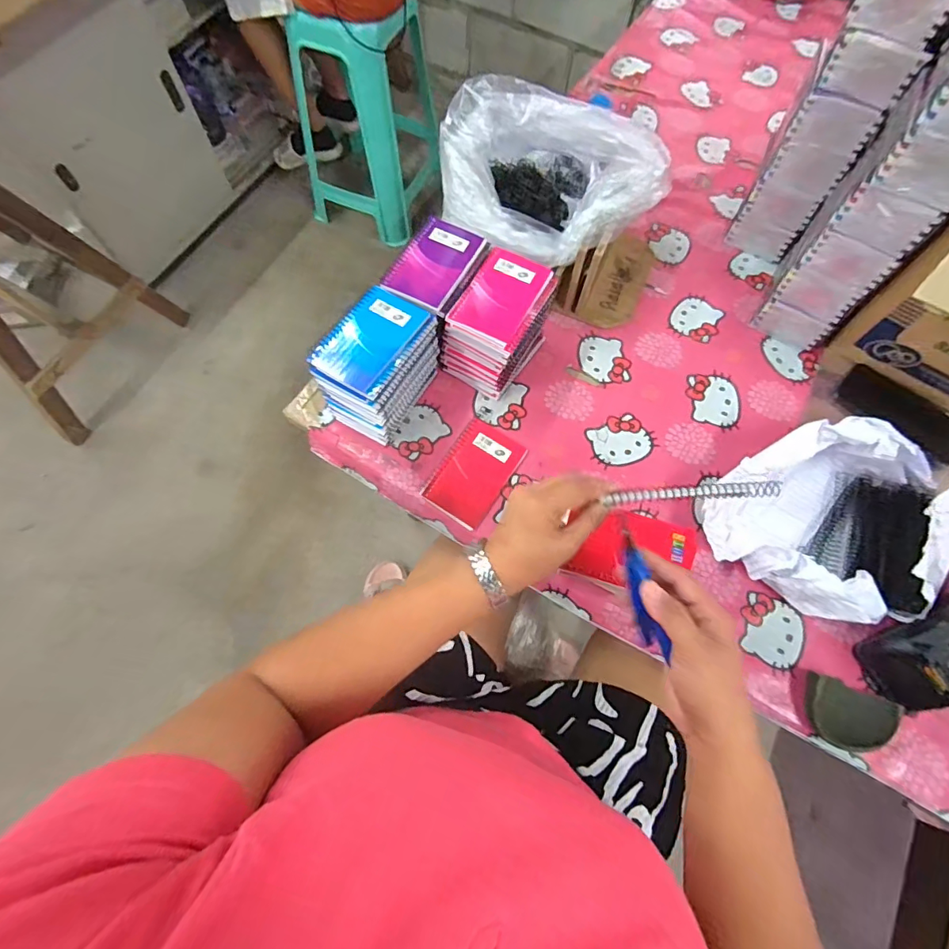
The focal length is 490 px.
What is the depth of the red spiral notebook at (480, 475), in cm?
63.2
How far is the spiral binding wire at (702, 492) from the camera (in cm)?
40.7
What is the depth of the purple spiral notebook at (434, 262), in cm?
61.7
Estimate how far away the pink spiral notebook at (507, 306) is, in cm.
60.3
